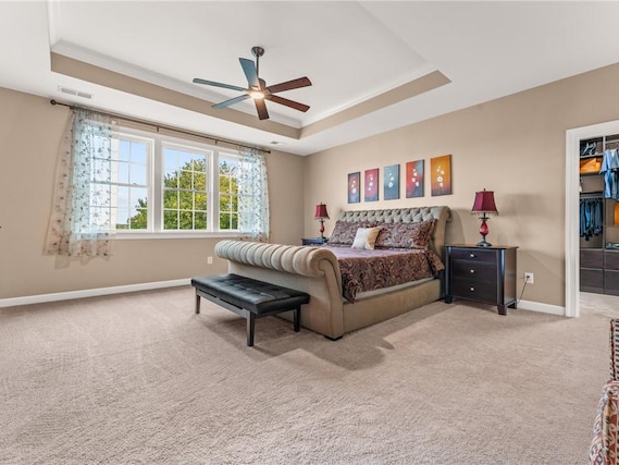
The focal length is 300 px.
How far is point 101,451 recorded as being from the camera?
1342 millimetres

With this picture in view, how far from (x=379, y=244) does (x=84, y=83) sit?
4.06 meters

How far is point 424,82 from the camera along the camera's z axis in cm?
360

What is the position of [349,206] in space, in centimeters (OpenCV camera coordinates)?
(76, -49, 564)

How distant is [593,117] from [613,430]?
12.1ft

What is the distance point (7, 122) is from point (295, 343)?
4265 millimetres

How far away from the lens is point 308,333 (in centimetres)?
274

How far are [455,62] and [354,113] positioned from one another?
170 centimetres

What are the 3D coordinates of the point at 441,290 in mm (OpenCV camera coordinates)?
(1722, 752, 3904)

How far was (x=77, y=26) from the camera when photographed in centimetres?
292

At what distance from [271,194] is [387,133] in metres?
2.52

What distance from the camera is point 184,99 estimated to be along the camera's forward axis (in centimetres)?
413

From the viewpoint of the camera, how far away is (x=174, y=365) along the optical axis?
7.10 feet

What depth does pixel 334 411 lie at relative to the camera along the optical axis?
5.32 feet

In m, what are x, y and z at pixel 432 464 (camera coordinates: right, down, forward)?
(0.52, 0.97, 1.25)

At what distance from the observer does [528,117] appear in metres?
3.52

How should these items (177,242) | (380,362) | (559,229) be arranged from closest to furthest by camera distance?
(380,362)
(559,229)
(177,242)

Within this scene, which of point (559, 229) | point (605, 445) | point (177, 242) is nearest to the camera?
point (605, 445)

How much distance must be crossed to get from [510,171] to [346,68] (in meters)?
2.37

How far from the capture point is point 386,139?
5.02 meters

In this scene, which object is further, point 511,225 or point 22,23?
point 511,225

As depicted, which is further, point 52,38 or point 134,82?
point 134,82

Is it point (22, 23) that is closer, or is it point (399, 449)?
point (399, 449)
